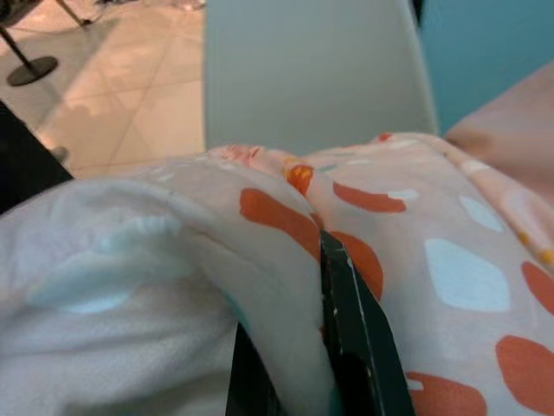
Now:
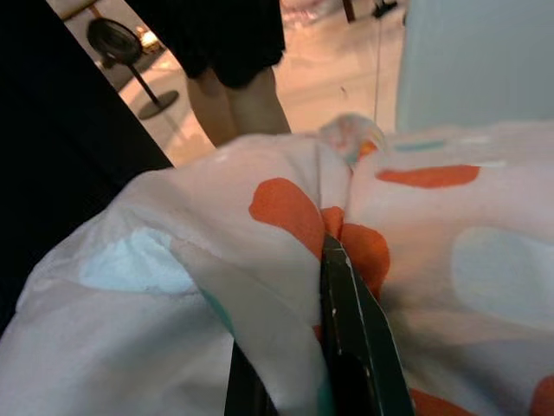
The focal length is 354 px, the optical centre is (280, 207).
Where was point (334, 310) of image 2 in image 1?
on the gripper
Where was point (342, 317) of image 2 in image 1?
on the gripper
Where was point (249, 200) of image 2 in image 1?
moved
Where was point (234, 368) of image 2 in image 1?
on the gripper
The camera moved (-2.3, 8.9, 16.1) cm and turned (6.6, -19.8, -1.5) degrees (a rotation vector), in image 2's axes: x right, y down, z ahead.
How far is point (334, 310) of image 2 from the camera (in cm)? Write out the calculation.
In image 1: it moves with the camera, so can't triangulate
Estimated depth ≈ 6.9 cm
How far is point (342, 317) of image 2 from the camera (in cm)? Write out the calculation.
In image 1: it moves with the camera, so can't triangulate
Estimated depth ≈ 6.8 cm
